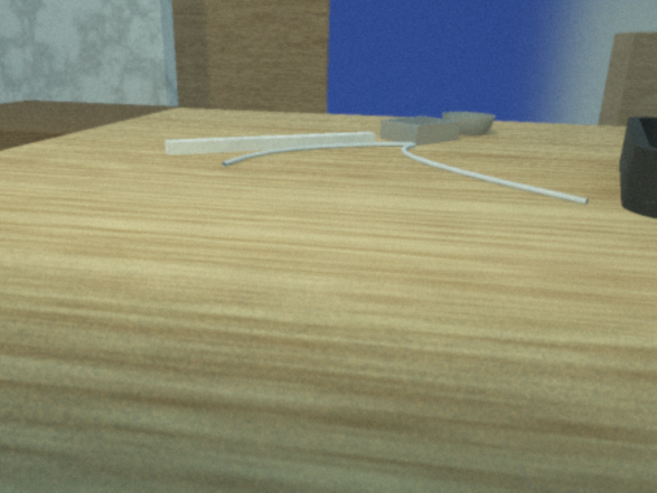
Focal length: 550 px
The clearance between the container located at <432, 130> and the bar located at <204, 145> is 2.7 cm.
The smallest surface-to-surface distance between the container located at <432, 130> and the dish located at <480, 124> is 2.4 cm.
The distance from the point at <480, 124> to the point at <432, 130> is 8.4 cm.
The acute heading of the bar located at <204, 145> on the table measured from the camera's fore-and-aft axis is 65°.
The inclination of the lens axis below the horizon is 20°.
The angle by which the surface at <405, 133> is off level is 90°.
